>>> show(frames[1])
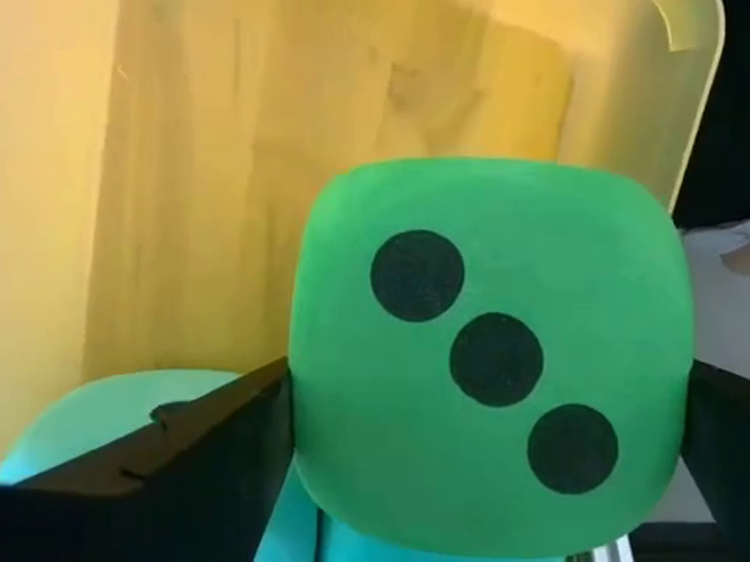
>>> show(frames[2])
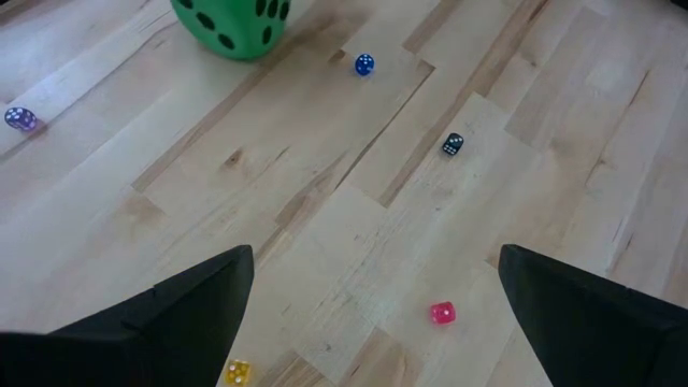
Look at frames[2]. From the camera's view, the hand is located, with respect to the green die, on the right.
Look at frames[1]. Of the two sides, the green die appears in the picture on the right.
